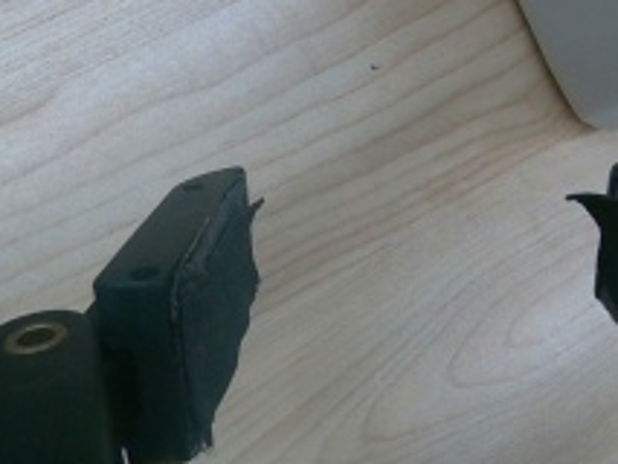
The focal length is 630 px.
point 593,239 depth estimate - 19.2 centimetres.
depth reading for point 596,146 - 19.5 centimetres.
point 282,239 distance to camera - 18.9 centimetres.
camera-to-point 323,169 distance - 19.1 centimetres.
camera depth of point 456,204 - 19.2 centimetres.
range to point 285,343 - 18.6 centimetres.
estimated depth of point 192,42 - 19.2 centimetres.
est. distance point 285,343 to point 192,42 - 9.3 centimetres.
